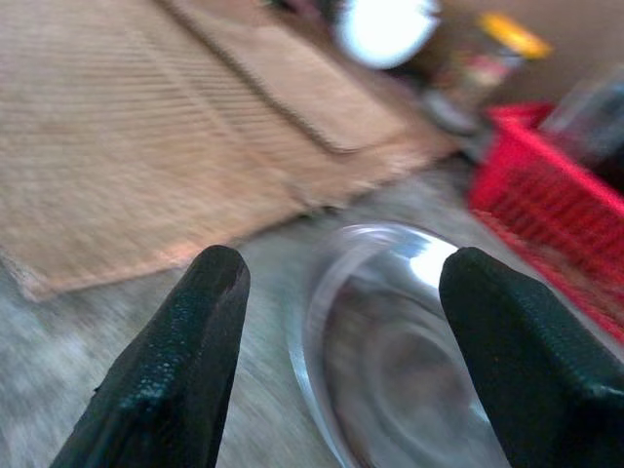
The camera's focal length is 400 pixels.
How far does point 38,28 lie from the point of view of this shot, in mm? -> 233 millimeters
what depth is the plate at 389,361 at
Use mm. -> 193 millimeters
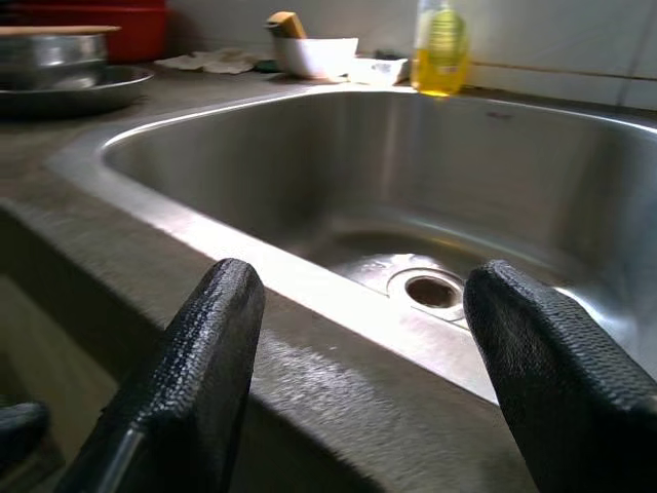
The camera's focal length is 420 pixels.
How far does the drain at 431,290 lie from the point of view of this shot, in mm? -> 509 millimeters
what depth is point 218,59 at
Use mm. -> 760 millimeters
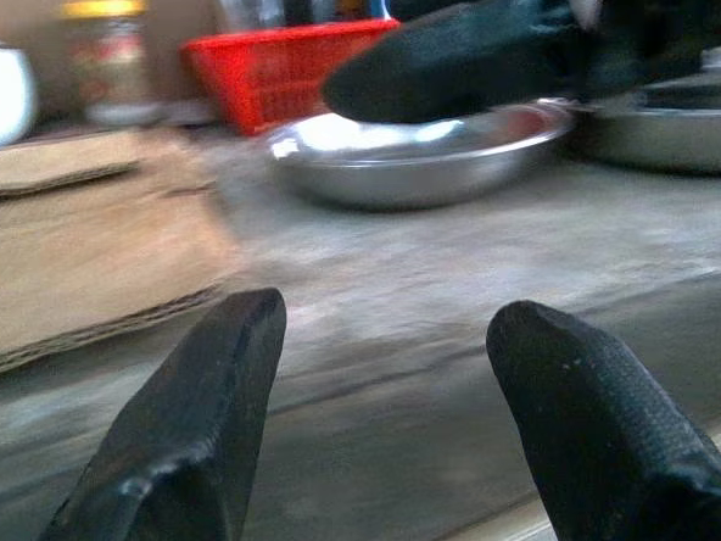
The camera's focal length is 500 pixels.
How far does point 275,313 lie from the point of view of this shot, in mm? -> 100 millimeters
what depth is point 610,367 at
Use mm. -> 68 millimeters
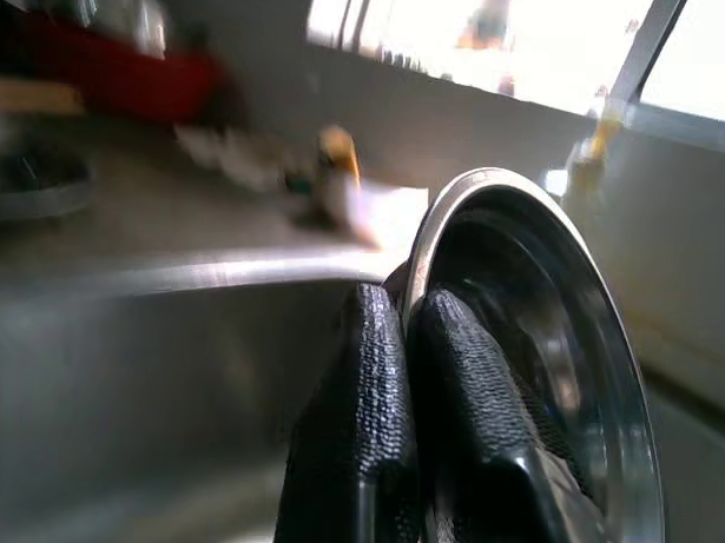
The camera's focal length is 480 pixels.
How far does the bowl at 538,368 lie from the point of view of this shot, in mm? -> 187 millimeters
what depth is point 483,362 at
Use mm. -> 72 millimeters
